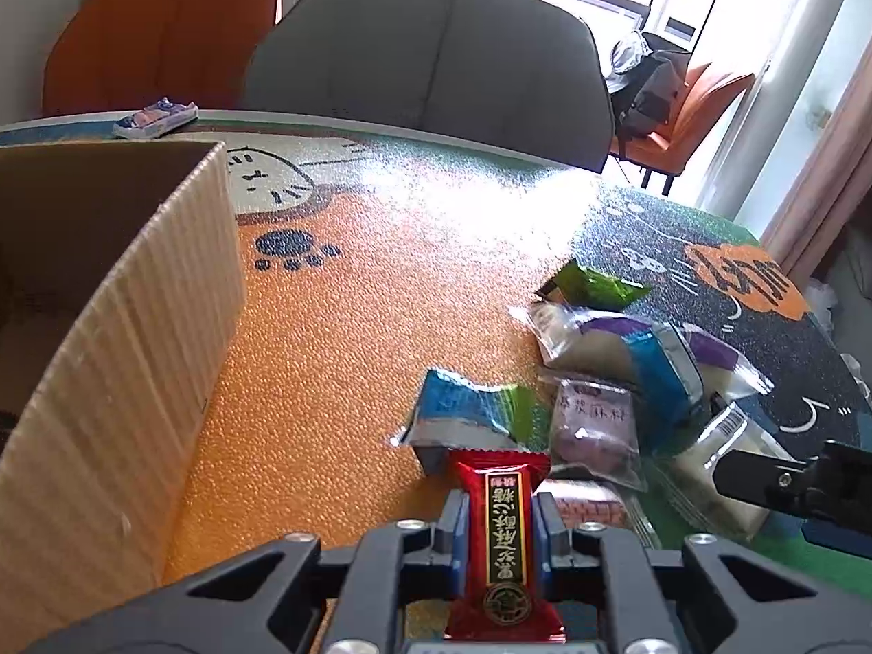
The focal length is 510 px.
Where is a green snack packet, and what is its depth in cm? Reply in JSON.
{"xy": [586, 287], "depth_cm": 27.9}
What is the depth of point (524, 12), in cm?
54.3
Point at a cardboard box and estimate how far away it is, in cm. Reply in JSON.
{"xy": [82, 486], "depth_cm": 8.2}
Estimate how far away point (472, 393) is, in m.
0.203
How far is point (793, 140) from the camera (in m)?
1.489
